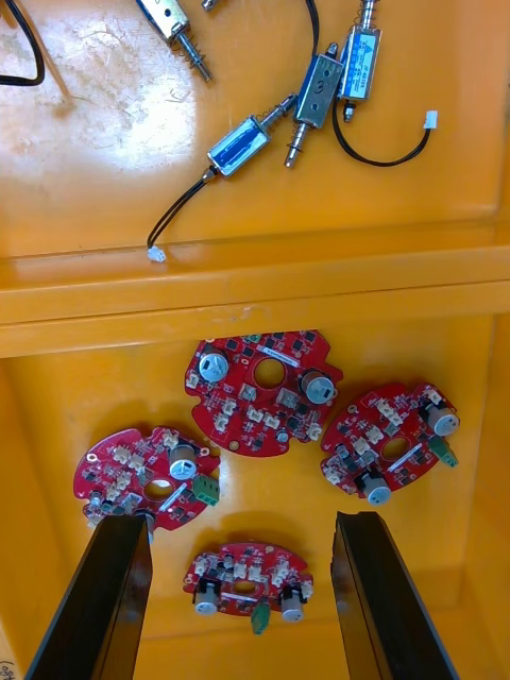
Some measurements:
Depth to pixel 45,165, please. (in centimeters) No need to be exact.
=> 22
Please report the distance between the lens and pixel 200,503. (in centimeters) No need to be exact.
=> 28
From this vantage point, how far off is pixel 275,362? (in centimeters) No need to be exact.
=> 25
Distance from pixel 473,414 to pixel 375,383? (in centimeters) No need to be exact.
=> 7
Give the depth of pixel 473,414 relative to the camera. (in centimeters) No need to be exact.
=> 28
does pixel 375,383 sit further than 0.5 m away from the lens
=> No.
